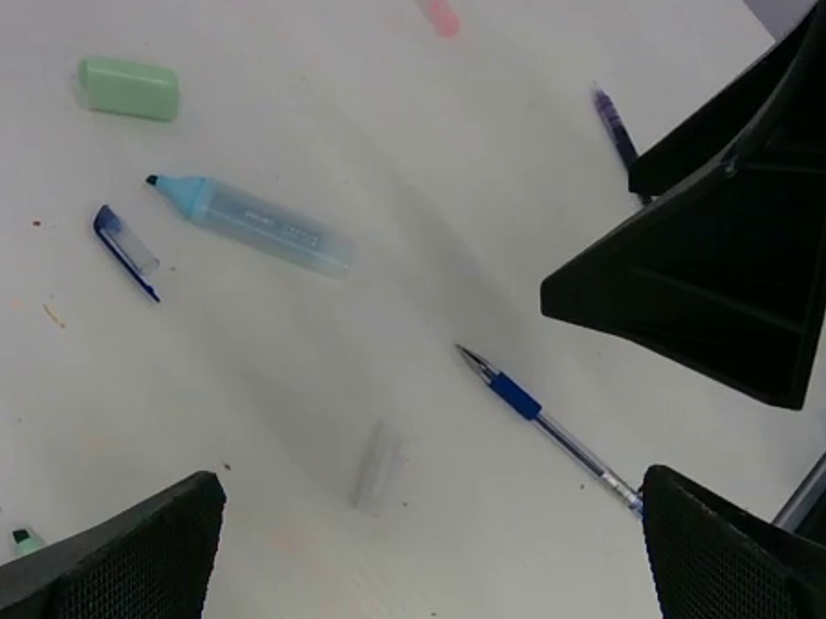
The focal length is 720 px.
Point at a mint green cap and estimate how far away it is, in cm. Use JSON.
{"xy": [130, 86], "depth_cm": 33.5}
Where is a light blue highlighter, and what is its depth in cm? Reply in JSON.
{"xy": [251, 226], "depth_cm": 34.2}
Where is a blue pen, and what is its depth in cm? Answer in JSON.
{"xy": [544, 423], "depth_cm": 37.6}
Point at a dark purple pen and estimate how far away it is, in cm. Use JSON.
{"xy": [616, 127], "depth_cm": 46.7}
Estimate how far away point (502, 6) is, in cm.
47.3
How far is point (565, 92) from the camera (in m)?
0.47
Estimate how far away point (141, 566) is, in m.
0.11
